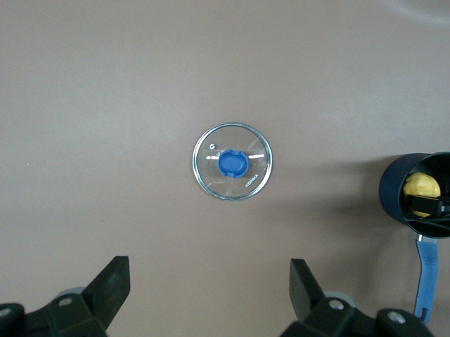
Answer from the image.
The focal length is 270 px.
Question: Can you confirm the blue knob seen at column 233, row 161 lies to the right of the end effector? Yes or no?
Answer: yes

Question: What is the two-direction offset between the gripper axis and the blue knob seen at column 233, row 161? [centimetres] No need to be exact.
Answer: You'd move 2 centimetres to the right and 5 centimetres up.

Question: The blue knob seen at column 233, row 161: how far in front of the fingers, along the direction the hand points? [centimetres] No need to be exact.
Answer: The blue knob seen at column 233, row 161: 38 centimetres.

